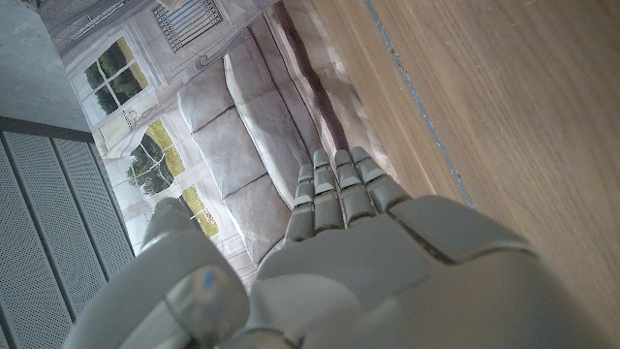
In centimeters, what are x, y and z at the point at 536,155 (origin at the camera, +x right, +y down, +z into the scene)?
(20.2, -2.0, 18.9)

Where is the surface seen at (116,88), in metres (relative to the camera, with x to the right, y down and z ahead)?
(-0.614, -0.274, 0.703)

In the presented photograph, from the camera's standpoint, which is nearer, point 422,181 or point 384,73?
point 384,73

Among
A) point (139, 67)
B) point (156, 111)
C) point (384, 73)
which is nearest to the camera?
point (384, 73)

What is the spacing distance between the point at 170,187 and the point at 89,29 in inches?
22.02

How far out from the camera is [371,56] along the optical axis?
1.357ft

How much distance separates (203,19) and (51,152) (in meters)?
1.29

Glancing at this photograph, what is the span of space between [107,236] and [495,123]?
179.7cm

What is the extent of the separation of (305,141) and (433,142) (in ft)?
1.04

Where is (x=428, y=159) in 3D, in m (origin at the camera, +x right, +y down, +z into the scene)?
(0.218, -0.034, 0.380)

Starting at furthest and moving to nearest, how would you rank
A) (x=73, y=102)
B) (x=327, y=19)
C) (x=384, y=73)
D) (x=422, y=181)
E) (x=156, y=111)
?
(x=73, y=102), (x=156, y=111), (x=327, y=19), (x=422, y=181), (x=384, y=73)

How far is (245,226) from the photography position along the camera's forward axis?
1.896ft

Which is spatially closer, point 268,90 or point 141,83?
point 268,90

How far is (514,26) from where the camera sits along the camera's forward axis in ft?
0.53

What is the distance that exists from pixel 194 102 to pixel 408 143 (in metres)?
0.54

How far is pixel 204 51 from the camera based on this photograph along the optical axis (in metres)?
0.67

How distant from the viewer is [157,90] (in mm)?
689

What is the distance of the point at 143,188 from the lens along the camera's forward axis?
69.7cm

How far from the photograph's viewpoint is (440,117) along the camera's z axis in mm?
295

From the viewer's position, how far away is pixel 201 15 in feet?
2.20

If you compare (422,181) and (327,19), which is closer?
(422,181)

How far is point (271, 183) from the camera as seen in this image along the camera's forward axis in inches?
22.51

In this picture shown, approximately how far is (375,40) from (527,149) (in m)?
0.28
